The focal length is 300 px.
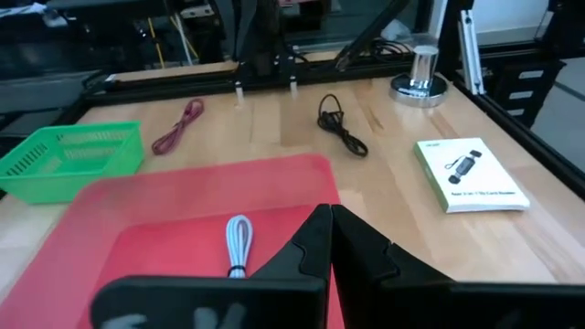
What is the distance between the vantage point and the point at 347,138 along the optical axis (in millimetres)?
427

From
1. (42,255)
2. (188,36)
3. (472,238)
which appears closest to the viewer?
(42,255)

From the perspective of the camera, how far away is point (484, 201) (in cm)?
31.1

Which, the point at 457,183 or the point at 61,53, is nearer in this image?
the point at 457,183

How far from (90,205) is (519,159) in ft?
1.66

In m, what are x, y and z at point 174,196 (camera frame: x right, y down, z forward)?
(-0.132, 0.031, 0.322)

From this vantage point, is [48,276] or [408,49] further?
[408,49]

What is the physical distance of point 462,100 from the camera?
50.5 cm

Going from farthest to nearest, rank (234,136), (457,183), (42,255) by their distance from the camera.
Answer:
(234,136) → (457,183) → (42,255)

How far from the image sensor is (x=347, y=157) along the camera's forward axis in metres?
0.41

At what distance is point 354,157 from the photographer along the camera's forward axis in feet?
1.34

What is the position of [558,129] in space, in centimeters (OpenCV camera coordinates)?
(149.1, -21.6, 166.0)

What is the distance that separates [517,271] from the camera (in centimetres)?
26.4

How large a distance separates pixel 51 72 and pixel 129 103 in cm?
329.3

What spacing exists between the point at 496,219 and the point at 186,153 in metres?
0.41

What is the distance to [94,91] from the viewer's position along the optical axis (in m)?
0.61

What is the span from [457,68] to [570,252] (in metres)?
0.42

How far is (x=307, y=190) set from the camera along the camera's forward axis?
334 millimetres

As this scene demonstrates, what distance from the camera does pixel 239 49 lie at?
0.32 meters

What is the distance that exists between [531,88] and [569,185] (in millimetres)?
372

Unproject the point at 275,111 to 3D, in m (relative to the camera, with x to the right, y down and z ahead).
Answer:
(-0.035, -0.098, 0.523)

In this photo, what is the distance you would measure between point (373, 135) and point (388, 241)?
38.5 centimetres

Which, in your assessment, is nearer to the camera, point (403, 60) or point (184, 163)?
point (184, 163)
